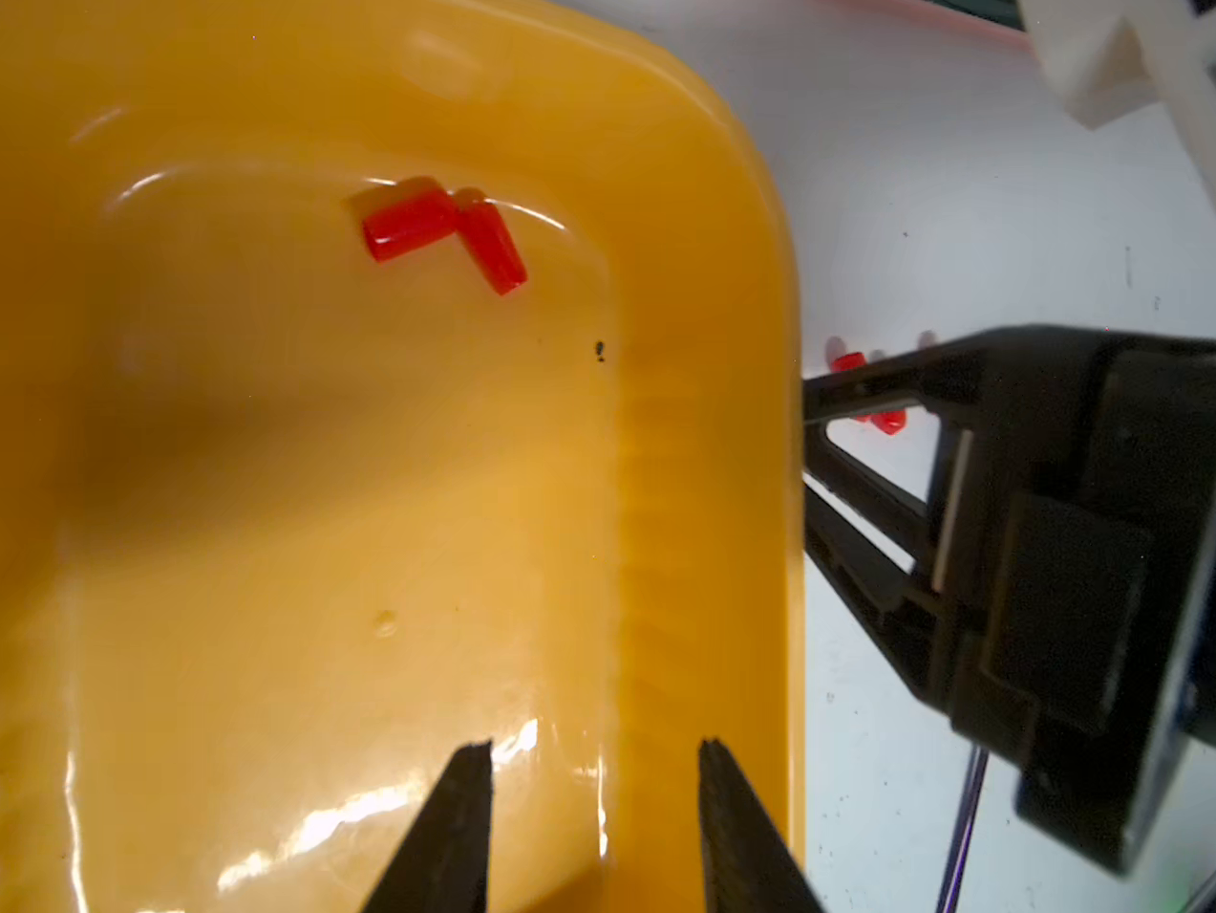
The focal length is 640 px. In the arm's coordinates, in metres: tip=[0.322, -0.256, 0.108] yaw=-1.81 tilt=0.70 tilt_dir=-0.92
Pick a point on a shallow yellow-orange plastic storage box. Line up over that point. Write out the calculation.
Shallow yellow-orange plastic storage box: at (213, 516)
Where the gripper would land: (441, 626)
Gap right in the image ~ -0.053 m
Gap up in the image ~ 0.029 m
Image right, in the arm's axes = (cos(yaw), sin(yaw)) = (cos(-1.81), sin(-1.81)) = (-0.237, -0.972)
Image up, in the arm's axes = (-sin(yaw), cos(yaw)) = (0.972, -0.237)
Move = gap right * image right + gap up * image up = -0.053 * (-0.237, -0.972) + 0.029 * (0.972, -0.237) = (0.041, 0.045) m
Target = tip + move = (0.322, -0.256) + (0.041, 0.045) = (0.363, -0.211) m
Length of the move = sqrt(0.041**2 + 0.045**2) = 0.061 m
Already lined up (within 0.02 m)? 0.061 >= 0.02, so no
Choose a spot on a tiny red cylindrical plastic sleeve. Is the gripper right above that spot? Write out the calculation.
Tiny red cylindrical plastic sleeve: at (410, 225)
Where the gripper would land: (441, 626)
Gap right in the image ~ -0.011 m
Gap up in the image ~ 0.097 m
Image right, in the arm's axes = (cos(yaw), sin(yaw)) = (cos(-1.81), sin(-1.81)) = (-0.237, -0.972)
Image up, in the arm's axes = (-sin(yaw), cos(yaw)) = (0.972, -0.237)
Move = gap right * image right + gap up * image up = -0.011 * (-0.237, -0.972) + 0.097 * (0.972, -0.237) = (0.097, -0.012) m
Target = tip + move = (0.322, -0.256) + (0.097, -0.012) = (0.419, -0.268) m
Length of the move = sqrt(0.097**2 + (-0.012)**2) = 0.098 m
Lined up (within 0.02 m)? 0.098 >= 0.02, so no
